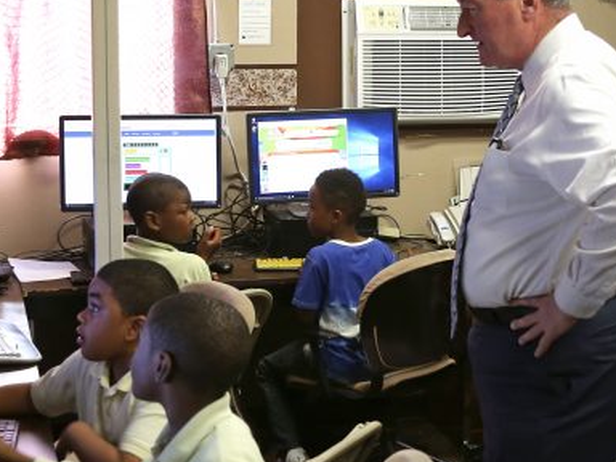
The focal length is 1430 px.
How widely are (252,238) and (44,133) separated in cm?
88

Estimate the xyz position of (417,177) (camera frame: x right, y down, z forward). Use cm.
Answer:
(46, -23, 604)

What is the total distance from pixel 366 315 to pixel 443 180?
1700 mm

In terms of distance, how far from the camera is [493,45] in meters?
2.92

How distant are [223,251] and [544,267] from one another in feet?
9.15

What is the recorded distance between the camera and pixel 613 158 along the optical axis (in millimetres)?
2691

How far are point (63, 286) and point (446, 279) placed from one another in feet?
4.19

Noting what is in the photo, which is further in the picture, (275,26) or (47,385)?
(275,26)

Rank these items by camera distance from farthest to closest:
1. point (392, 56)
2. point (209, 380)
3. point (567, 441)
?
point (392, 56) > point (567, 441) > point (209, 380)

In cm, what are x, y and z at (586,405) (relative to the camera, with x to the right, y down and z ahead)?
(54, 34, 276)

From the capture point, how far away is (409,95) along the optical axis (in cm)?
596

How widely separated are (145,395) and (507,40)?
1057 millimetres

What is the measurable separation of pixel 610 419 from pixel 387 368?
1.89 metres

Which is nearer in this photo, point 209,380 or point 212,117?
point 209,380

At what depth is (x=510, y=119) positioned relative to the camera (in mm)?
2896

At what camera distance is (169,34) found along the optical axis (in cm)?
563

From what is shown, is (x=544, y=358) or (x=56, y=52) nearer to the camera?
(x=544, y=358)

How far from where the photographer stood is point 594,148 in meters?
2.70

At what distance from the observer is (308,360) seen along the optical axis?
16.0ft

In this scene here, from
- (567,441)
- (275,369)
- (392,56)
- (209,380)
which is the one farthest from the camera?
(392,56)

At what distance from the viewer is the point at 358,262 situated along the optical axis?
472 centimetres

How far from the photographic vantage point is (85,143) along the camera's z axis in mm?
5305

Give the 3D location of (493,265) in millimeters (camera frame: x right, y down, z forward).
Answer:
(370, 69, 2846)
